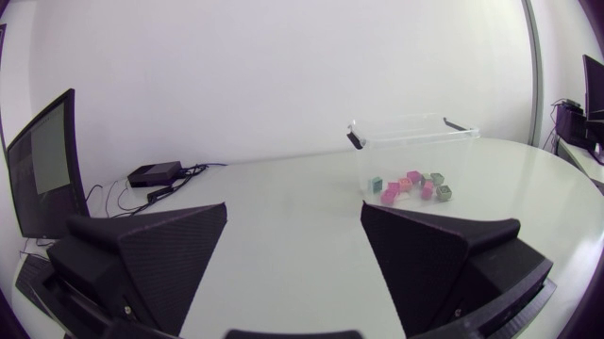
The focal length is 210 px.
Taking depth into account, what's the distance between pixel (289, 70) and pixel (464, 179)? In inches, please.
about 26.6 in
Where along the depth axis is pixel (464, 179), counting from the camera? In inches, please.
about 18.5 in
Where along the depth axis is pixel (176, 32), counting from the camera? In inches, please.
about 25.9 in
From where the camera is, is pixel (251, 94) the more distant one compared to pixel (390, 277)? (Y/N)
Y
How far would I have to move to get from pixel (349, 8) to pixel (251, 94) in a straight line? In inches, please.
about 19.1 in
Along the viewing direction, how far away is pixel (289, 70)? In inches, please.
about 28.1 in
